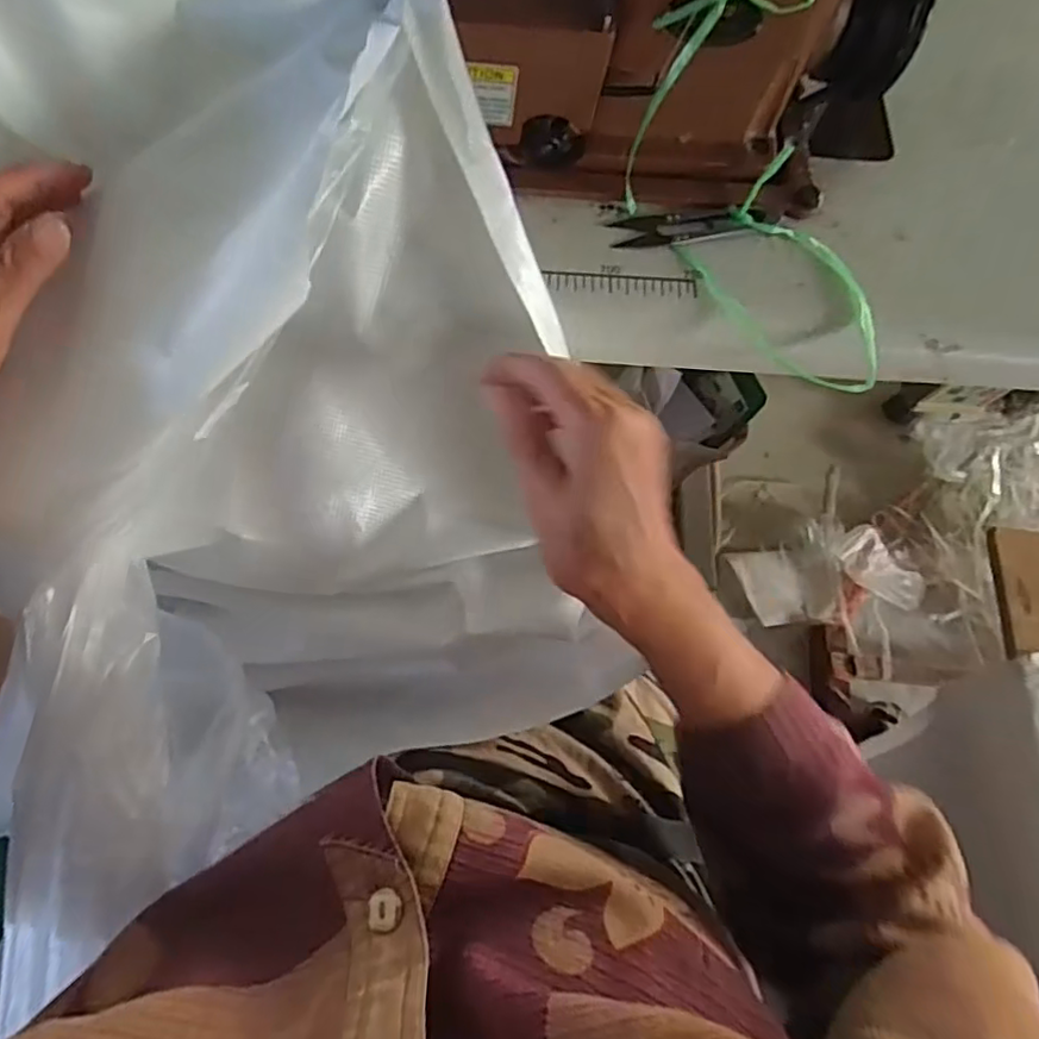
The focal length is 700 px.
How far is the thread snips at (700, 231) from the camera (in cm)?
42.3
